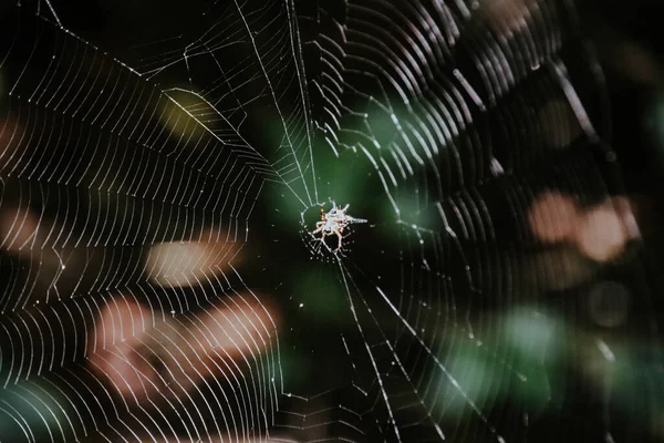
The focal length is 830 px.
Edge to edge, the spider near (334, 223) spans 0.012m.
